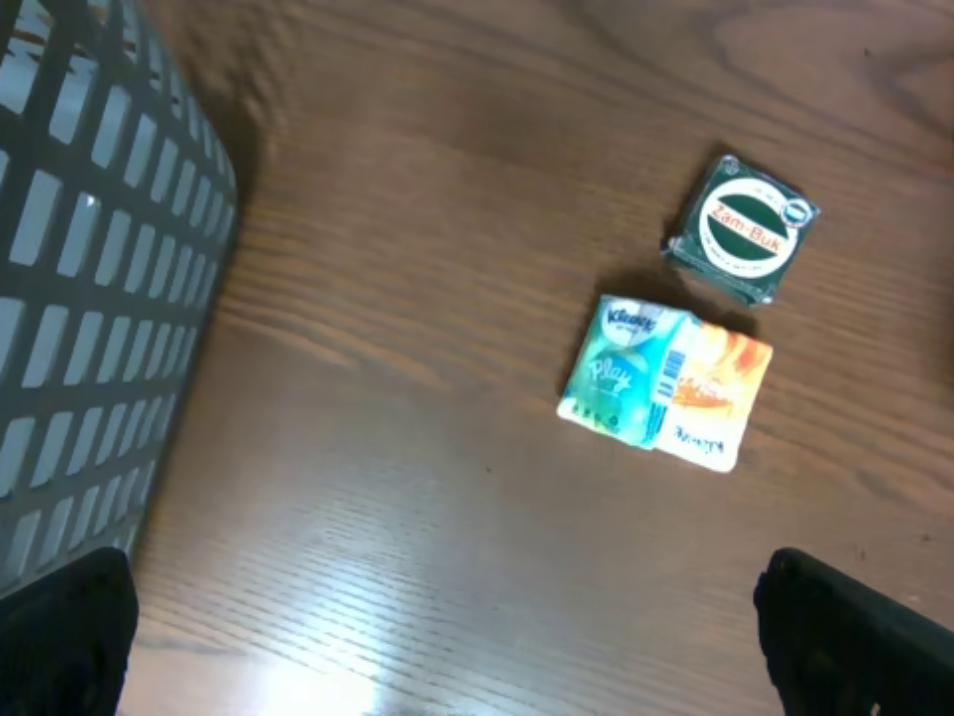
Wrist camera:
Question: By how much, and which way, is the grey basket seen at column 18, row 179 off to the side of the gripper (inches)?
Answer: left by 4.4

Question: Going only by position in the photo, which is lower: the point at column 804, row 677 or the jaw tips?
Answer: the point at column 804, row 677

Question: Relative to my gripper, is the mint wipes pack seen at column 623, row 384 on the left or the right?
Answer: right

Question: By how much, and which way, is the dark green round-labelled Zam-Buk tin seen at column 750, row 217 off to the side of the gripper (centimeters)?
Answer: right by 17.3

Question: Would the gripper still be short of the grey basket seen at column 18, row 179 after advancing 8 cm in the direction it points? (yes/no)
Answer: yes

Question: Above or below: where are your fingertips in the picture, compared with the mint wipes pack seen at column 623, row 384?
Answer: below

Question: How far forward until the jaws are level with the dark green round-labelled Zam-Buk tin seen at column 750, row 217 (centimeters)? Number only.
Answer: 28.7

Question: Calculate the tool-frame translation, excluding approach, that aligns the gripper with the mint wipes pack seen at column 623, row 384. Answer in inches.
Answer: right by 3.8; down by 3.5

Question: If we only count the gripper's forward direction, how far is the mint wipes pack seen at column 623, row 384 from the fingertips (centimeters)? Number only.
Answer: 22.9

